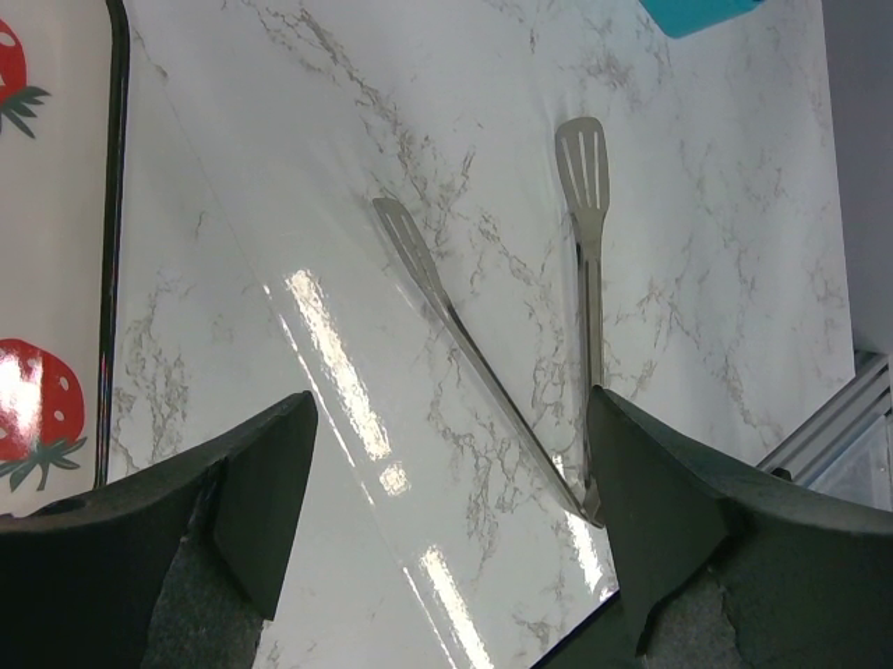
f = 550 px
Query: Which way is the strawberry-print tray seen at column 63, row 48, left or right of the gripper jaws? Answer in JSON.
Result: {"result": "left"}
